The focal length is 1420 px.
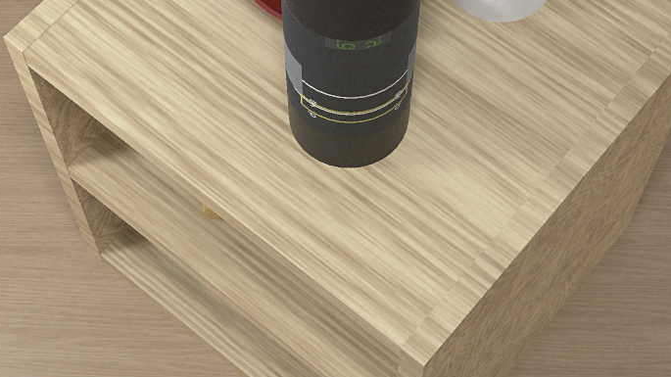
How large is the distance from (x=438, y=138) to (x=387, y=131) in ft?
0.161

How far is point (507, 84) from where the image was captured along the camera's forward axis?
2.964ft

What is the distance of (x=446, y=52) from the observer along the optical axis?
2.998 feet

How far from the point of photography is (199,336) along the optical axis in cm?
118.7

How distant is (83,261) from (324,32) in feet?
1.823

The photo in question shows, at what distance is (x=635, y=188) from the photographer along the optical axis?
1.125m

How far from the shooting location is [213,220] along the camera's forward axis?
1.046m

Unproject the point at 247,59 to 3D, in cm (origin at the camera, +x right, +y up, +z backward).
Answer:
(-5.7, 8.3, -91.2)

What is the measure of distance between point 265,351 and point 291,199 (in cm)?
33.7

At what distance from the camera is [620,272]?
4.028ft

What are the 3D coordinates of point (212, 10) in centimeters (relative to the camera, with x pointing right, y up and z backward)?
(-8.1, 11.7, -92.8)

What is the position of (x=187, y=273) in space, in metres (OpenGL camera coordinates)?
(-0.126, -0.073, -1.209)

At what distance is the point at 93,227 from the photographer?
3.842 feet

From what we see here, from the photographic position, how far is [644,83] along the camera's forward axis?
90.3 centimetres

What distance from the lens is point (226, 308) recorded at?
1.195 meters

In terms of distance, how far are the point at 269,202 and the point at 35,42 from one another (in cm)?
19.1
